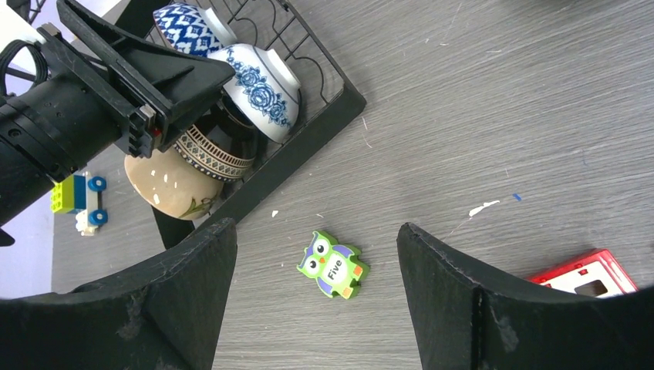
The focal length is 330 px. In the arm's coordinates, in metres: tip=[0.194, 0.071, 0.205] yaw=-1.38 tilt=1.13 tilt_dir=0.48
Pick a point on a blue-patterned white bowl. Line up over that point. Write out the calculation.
Blue-patterned white bowl: at (262, 89)
Going straight down, the gripper lands at: (425, 238)
Offset right in the image ~ -0.119 m
Offset up in the image ~ 0.139 m
Image right, in the arm's axes = (cos(yaw), sin(yaw)) = (cos(-1.38), sin(-1.38)) = (0.190, -0.982)
Image up, in the arm's axes = (-sin(yaw), cos(yaw)) = (0.982, 0.190)
Move = offset right * image right + offset up * image up = -0.119 * (0.190, -0.982) + 0.139 * (0.982, 0.190) = (0.114, 0.143) m
Target = tip + move = (0.194, 0.071) + (0.114, 0.143) = (0.308, 0.214) m
Distance to move = sqrt(0.114**2 + 0.143**2) = 0.183 m
Lined up already (within 0.02 m)? 0.183 >= 0.02, so no
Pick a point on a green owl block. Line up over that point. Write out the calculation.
Green owl block: at (330, 265)
Going straight down, the gripper lands at: (425, 238)
Offset right in the image ~ -0.093 m
Offset up in the image ~ -0.026 m
Image right, in the arm's axes = (cos(yaw), sin(yaw)) = (cos(-1.38), sin(-1.38)) = (0.190, -0.982)
Image up, in the arm's axes = (-sin(yaw), cos(yaw)) = (0.982, 0.190)
Move = offset right * image right + offset up * image up = -0.093 * (0.190, -0.982) + (-0.026) * (0.982, 0.190) = (-0.043, 0.086) m
Target = tip + move = (0.194, 0.071) + (-0.043, 0.086) = (0.151, 0.157) m
Distance to move = sqrt((-0.043)**2 + 0.086**2) = 0.096 m
Lined up already (within 0.02 m)? 0.096 >= 0.02, so no
